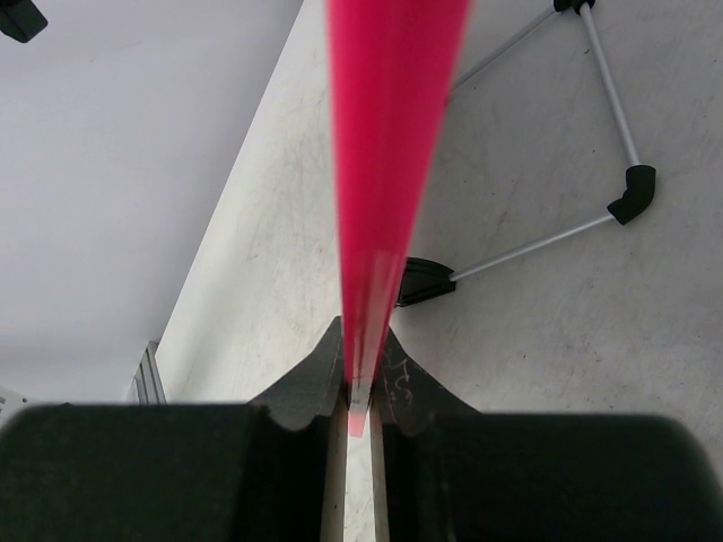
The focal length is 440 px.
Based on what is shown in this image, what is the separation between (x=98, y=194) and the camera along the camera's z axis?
702mm

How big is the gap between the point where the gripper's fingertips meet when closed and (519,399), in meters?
0.098

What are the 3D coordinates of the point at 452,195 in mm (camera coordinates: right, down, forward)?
(57, -52, 281)

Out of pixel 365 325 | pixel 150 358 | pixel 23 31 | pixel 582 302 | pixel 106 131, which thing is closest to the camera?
pixel 365 325

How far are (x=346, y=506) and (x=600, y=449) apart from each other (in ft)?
0.884

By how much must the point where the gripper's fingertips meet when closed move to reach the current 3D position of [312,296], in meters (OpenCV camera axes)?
(-0.042, -0.001, 0.233)

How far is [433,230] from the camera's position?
0.285 metres

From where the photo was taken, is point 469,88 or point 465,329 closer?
point 465,329

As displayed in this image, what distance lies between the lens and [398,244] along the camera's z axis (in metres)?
0.061

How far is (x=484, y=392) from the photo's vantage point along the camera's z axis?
0.217 meters

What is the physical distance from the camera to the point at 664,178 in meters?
0.180

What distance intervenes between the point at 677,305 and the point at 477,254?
0.104 m

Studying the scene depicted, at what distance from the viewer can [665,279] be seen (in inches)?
6.63

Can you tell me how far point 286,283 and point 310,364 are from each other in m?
0.333

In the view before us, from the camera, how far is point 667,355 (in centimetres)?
16.0

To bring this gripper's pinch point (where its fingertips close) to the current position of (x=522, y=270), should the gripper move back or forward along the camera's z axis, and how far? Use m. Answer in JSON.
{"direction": "forward", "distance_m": 0.072}

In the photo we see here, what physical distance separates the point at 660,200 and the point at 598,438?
0.185 m

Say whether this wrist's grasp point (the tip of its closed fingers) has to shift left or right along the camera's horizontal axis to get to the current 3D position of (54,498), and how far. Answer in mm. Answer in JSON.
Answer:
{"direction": "left", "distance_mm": 20}

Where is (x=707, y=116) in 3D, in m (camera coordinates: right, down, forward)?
(0.138, -0.064, 0.175)

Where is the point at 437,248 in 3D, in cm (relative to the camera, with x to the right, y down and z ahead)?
(4.7, -1.8, 27.6)

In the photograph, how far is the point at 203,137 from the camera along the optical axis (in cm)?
75.4

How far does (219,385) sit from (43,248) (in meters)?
0.431

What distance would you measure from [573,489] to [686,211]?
183mm

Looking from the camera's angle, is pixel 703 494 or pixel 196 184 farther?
pixel 196 184

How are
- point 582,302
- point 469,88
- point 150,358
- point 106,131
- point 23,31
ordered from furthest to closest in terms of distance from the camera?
point 150,358
point 106,131
point 469,88
point 23,31
point 582,302

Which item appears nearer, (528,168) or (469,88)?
(528,168)

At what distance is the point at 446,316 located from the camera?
0.252 m
